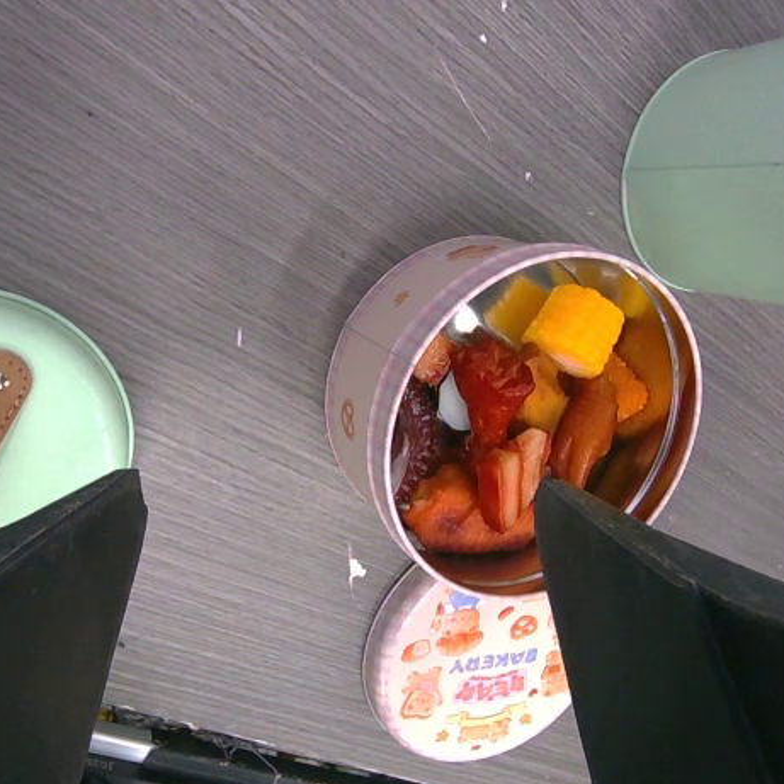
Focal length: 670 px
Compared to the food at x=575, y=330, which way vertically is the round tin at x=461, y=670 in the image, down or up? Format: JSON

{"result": "down"}

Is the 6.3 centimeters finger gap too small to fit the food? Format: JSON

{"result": false}

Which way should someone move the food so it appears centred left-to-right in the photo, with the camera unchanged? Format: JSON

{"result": "left"}

